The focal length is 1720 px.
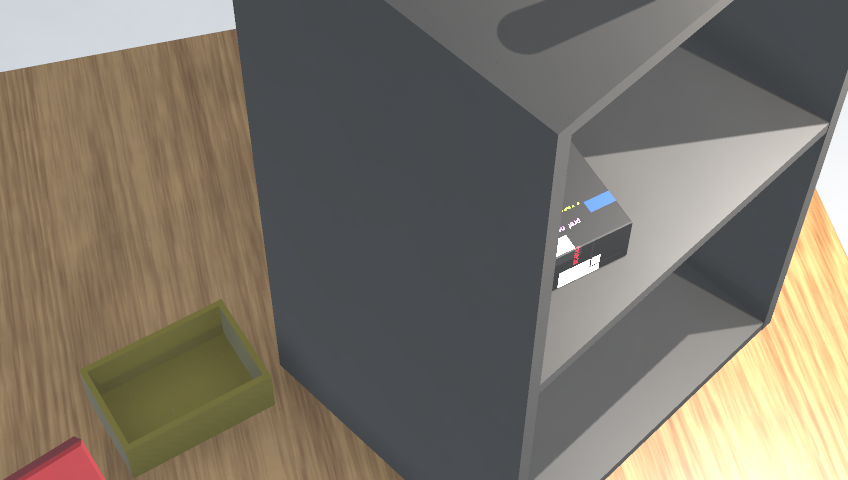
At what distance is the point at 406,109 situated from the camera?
88.2cm

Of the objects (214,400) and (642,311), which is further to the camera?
(642,311)

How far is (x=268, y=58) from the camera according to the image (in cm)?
97.0

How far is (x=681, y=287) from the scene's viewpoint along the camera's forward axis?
132.8 cm

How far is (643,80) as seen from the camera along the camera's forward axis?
112.2 centimetres

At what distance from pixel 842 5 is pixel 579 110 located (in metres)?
0.305

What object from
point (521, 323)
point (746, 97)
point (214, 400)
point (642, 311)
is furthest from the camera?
point (642, 311)

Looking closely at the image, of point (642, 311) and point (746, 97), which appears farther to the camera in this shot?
point (642, 311)

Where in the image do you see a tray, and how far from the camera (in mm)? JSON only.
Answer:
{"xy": [178, 387], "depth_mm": 1285}

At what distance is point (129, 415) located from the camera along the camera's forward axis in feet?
4.174

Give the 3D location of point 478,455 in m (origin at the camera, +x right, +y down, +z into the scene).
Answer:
(0.035, 0.139, 1.107)

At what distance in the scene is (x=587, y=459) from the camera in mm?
1246

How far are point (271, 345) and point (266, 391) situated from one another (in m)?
0.059

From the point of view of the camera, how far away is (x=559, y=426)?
49.64 inches

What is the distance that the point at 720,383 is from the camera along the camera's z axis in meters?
1.293

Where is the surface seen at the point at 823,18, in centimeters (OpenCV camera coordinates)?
(24.3, -13.5, 104.6)

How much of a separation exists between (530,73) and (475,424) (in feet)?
1.102

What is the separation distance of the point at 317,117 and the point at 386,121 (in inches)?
2.94
